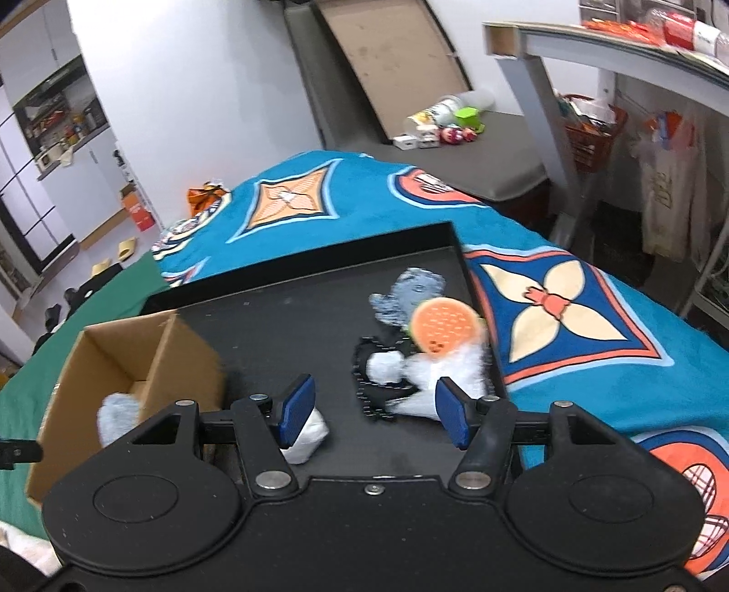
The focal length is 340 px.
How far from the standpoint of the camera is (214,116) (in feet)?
3.908

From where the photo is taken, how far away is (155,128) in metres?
1.063

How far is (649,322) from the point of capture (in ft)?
0.751

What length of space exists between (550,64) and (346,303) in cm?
66.9

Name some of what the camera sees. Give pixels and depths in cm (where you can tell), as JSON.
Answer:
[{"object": "blue patterned blanket", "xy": [560, 314], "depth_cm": 26.2}, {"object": "box", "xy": [182, 355], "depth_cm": 22.4}, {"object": "grey bench", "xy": [478, 137], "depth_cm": 61.9}, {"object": "table leg", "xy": [546, 137], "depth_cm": 36.7}, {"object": "white wad", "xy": [308, 437]}, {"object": "tray", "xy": [283, 319], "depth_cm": 32.9}]

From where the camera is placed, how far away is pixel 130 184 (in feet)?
5.063

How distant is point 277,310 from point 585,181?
0.541m

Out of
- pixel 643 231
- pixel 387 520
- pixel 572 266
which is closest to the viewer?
pixel 387 520

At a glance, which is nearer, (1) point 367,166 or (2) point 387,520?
(2) point 387,520

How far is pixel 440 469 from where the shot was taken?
20.5 cm

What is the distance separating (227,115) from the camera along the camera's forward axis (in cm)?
122.5

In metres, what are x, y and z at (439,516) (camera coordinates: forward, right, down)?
(0.047, 0.011, 0.036)

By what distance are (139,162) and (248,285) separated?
1.273m

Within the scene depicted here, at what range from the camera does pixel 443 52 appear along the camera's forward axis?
700 millimetres

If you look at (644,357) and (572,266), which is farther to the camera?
(572,266)

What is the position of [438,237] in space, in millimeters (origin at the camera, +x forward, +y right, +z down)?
(335, 64, -62)

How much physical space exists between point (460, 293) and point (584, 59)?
250 mm

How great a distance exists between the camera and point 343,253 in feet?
1.129
